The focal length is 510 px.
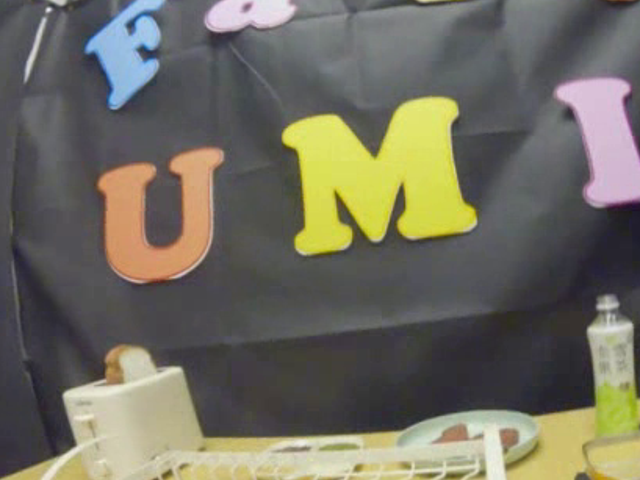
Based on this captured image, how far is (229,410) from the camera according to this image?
971 millimetres

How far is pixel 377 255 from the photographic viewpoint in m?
0.957

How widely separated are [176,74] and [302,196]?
19.81 inches

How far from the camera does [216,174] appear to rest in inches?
41.93

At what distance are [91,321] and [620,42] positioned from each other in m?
1.397

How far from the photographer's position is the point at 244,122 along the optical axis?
3.503 ft

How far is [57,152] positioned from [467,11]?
1.078 m

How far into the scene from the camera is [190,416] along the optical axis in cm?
77.8

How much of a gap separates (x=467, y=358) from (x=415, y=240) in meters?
0.275

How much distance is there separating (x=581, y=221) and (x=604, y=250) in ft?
0.265

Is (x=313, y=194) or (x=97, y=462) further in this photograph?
(x=313, y=194)

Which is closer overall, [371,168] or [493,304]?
[493,304]

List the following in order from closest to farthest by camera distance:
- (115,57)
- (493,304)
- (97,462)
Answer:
1. (97,462)
2. (493,304)
3. (115,57)

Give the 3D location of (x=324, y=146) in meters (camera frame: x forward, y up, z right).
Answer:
(1.022, 0.220, 0.004)

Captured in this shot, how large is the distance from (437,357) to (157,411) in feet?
1.675

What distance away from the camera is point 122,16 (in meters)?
1.212

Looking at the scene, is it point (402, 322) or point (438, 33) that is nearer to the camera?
point (402, 322)

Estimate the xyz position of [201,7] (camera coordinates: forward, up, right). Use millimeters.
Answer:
(1153, 687, -347)

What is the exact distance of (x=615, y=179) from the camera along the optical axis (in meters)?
0.859

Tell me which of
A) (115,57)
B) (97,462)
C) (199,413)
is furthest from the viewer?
(115,57)

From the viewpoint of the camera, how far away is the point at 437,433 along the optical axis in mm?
705

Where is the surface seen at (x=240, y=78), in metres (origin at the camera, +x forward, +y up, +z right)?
(1.088, 0.416, -0.198)

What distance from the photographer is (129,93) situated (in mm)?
1159
